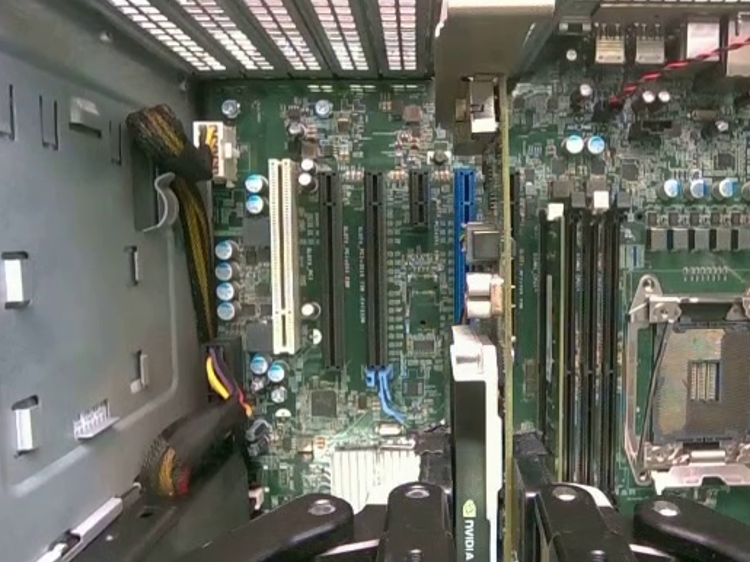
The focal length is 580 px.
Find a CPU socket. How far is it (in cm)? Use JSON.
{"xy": [704, 350], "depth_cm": 27.3}
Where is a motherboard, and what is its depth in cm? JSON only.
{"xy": [675, 204], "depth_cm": 26.9}
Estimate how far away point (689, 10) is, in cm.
23.3
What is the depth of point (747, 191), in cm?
26.4
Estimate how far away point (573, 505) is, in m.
0.103
